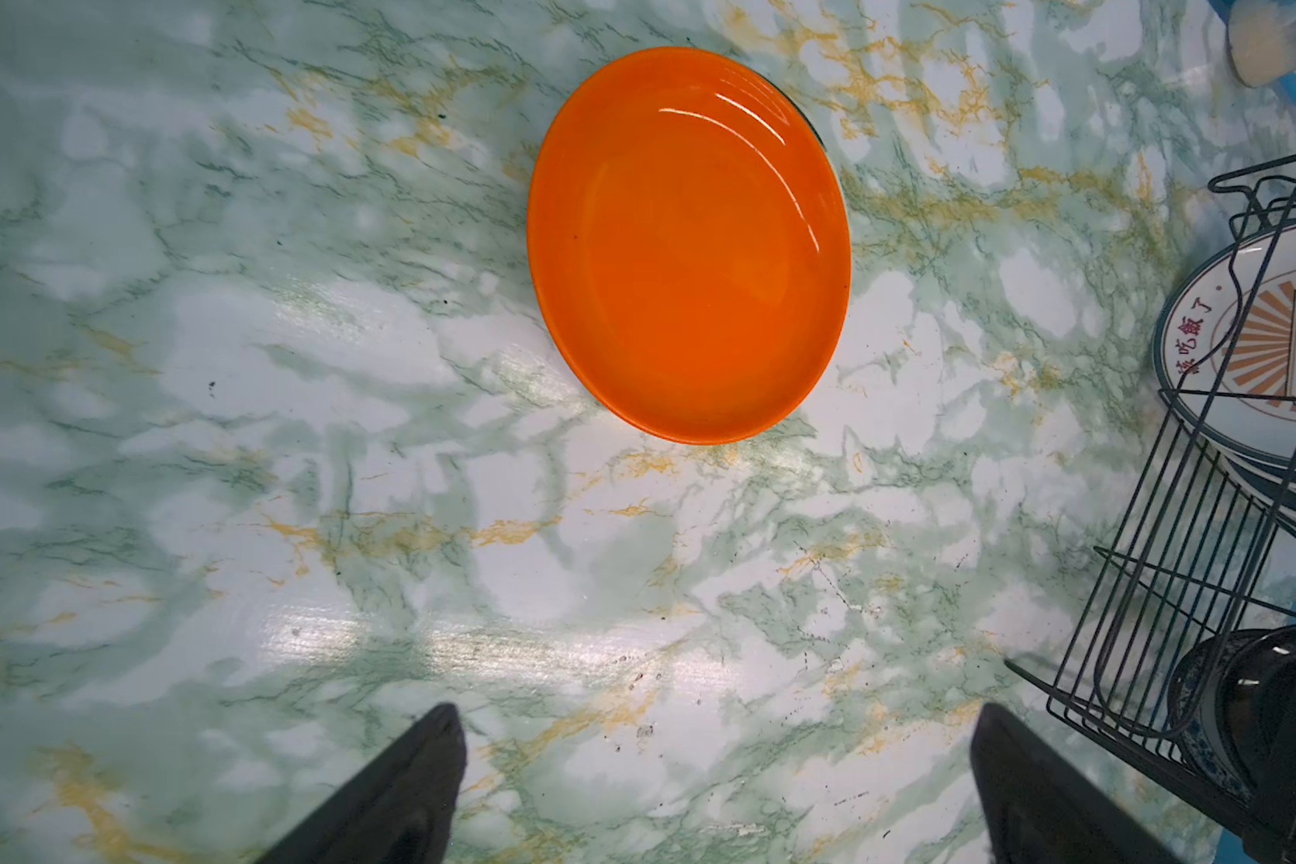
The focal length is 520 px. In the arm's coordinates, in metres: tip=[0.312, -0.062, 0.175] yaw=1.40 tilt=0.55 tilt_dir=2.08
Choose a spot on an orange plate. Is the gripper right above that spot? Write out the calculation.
Orange plate: pixel (687, 242)
Spot straight below the gripper: (553, 509)
Error right in the picture ≈ 0.063 m
Error up in the picture ≈ 0.114 m
Picture right, in the arm's axes = (cos(yaw), sin(yaw)) = (cos(1.40), sin(1.40)) = (0.170, 0.985)
Picture up, in the arm's axes = (-sin(yaw), cos(yaw)) = (-0.985, 0.170)
Move = error right * picture right + error up * picture up = 0.063 * (0.170, 0.985) + 0.114 * (-0.985, 0.170) = (-0.102, 0.081) m
Target = tip + move = (0.312, -0.062) + (-0.102, 0.081) = (0.210, 0.019) m
Length of the move = sqrt((-0.102)^2 + 0.081^2) = 0.130 m
Lined up (within 0.02 m)? 0.130 >= 0.02, so no
